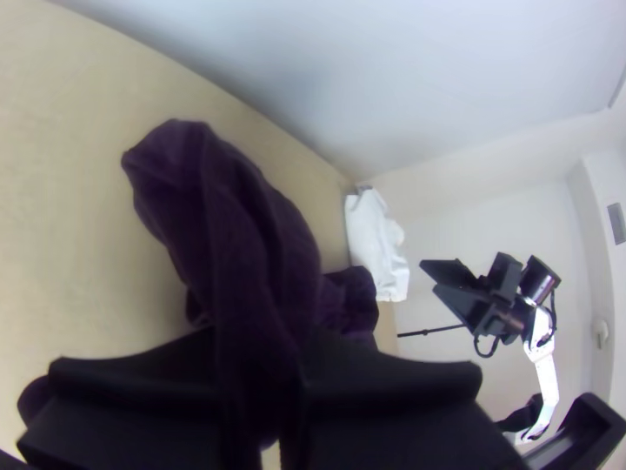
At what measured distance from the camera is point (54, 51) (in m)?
0.149

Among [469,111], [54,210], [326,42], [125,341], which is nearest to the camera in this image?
[54,210]

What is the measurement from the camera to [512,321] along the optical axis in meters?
0.375

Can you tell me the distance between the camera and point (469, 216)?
1.338 metres

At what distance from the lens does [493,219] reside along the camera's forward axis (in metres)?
1.324

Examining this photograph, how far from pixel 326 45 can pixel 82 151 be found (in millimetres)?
519

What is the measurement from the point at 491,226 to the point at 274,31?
1357 millimetres

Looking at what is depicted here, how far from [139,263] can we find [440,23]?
677 mm

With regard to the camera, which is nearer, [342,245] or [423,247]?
[342,245]

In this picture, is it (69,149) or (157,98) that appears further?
(157,98)

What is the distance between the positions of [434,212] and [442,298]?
1.108 metres

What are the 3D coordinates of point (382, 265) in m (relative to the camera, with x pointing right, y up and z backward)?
(0.156, -0.066, -0.660)

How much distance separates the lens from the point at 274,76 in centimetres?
58.9

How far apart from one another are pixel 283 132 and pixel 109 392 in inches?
19.74

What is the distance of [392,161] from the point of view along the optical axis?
1.129 metres

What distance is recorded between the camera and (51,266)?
0.459ft

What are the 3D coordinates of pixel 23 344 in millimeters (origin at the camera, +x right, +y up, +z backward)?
(-171, -68, -108)

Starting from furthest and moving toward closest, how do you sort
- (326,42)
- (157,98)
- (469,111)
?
(469,111)
(326,42)
(157,98)

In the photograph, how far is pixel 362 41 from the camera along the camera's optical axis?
52.1 centimetres

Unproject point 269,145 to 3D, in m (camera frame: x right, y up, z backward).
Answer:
(-0.063, 0.136, -0.439)

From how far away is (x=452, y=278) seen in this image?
433 mm

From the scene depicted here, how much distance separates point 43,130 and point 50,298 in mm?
127

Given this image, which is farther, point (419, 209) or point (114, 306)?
point (419, 209)
